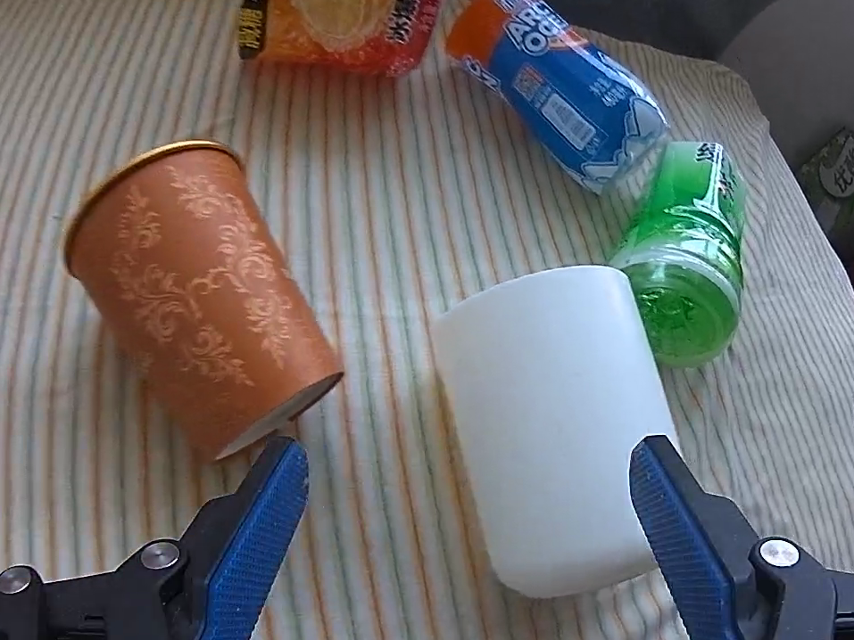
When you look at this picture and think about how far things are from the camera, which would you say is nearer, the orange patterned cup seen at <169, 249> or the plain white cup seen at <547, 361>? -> The orange patterned cup
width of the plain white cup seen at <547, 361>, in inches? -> 2.6 inches
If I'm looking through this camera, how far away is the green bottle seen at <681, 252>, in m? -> 0.210 meters
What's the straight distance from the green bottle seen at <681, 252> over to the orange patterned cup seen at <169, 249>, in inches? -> 7.2 inches
